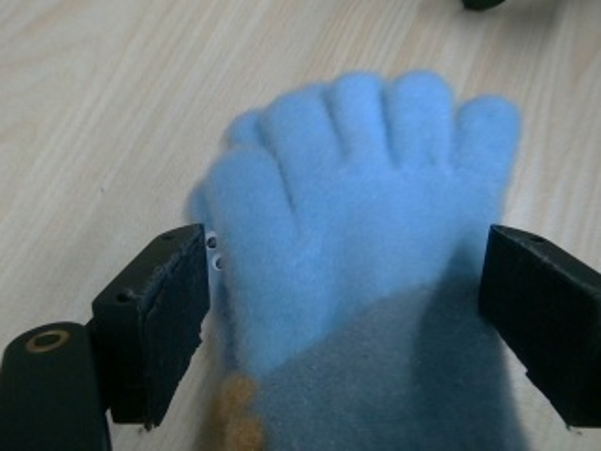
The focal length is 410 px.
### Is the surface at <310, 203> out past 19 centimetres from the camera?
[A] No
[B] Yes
[A]

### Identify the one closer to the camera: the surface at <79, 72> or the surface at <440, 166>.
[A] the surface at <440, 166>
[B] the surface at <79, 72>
[A]

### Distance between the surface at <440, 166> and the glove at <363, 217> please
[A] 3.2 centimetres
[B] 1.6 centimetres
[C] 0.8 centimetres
[A]

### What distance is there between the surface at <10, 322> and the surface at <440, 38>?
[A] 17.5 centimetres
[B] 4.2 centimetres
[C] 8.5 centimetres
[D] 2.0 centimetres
[A]

